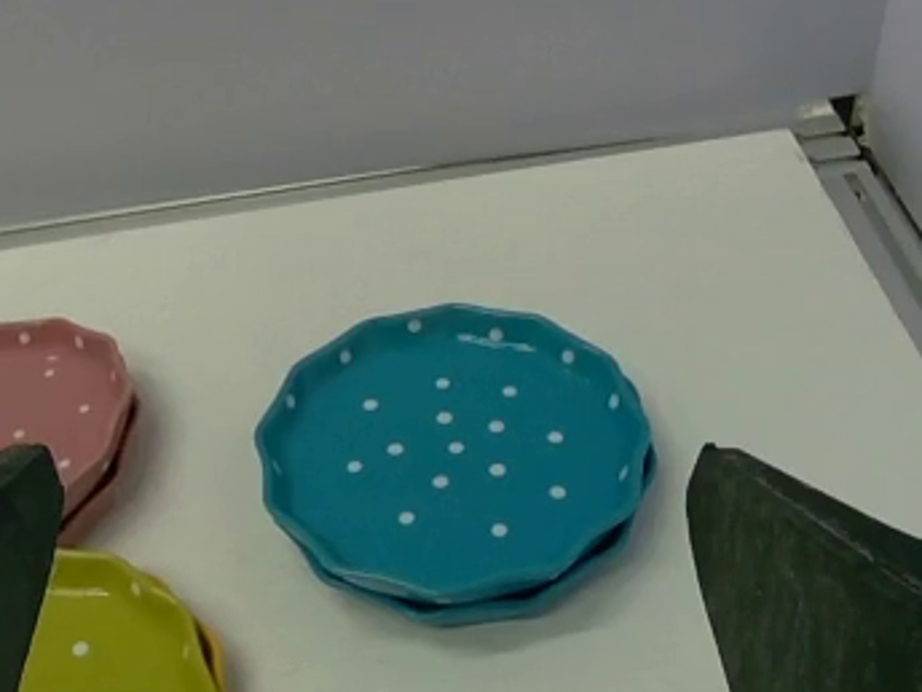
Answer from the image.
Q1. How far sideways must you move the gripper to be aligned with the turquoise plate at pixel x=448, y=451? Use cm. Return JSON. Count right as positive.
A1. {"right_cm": 4.1}

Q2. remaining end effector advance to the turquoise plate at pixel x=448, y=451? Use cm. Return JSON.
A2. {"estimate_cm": 22.1}

